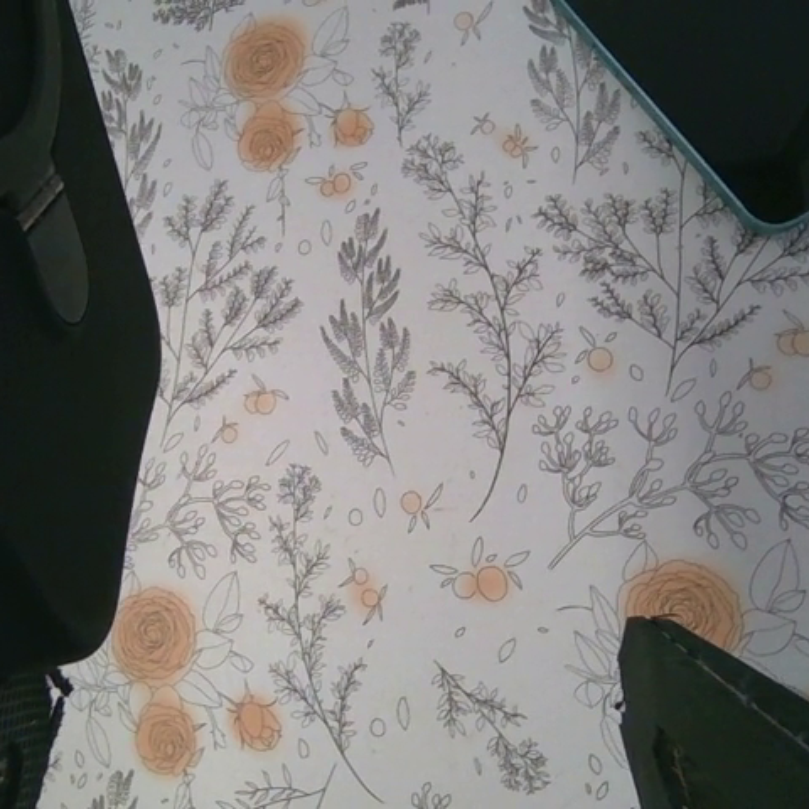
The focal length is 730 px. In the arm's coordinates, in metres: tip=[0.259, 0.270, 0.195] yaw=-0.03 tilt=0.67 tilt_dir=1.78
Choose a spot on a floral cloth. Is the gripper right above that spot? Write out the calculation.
Floral cloth: pixel (551, 408)
Spot straight below the gripper: (443, 601)
Error right in the picture: about 0.044 m
Error up in the picture: about 0.071 m
Picture right, in the arm's axes = (cos(yaw), sin(yaw)) = (cos(-0.03), sin(-0.03)) = (1.000, -0.030)
Picture up, in the arm's axes = (-sin(yaw), cos(yaw)) = (0.030, 1.000)
Move = error right * picture right + error up * picture up = 0.044 * (1.000, -0.030) + 0.071 * (0.030, 1.000) = (0.046, 0.070) m
New position = tip + move = (0.259, 0.270) + (0.046, 0.070) = (0.305, 0.340) m
Distance to move = sqrt(0.046^2 + 0.070^2) = 0.084 m
Lined up (within 0.02 m)? 0.084 >= 0.02, so no
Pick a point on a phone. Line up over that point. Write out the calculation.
Phone: pixel (791, 113)
Spot straight below the gripper: (443, 601)
Error right in the picture: about 0.133 m
Error up in the picture: about 0.173 m
Picture right, in the arm's axes = (cos(yaw), sin(yaw)) = (cos(-0.03), sin(-0.03)) = (1.000, -0.030)
Picture up, in the arm's axes = (-sin(yaw), cos(yaw)) = (0.030, 1.000)
Move = error right * picture right + error up * picture up = 0.133 * (1.000, -0.030) + 0.173 * (0.030, 1.000) = (0.138, 0.169) m
New position = tip + move = (0.259, 0.270) + (0.138, 0.169) = (0.397, 0.439) m
Distance to move = sqrt(0.138^2 + 0.169^2) = 0.218 m
Lined up before moving (within 0.02 m)? 0.218 >= 0.02, so no
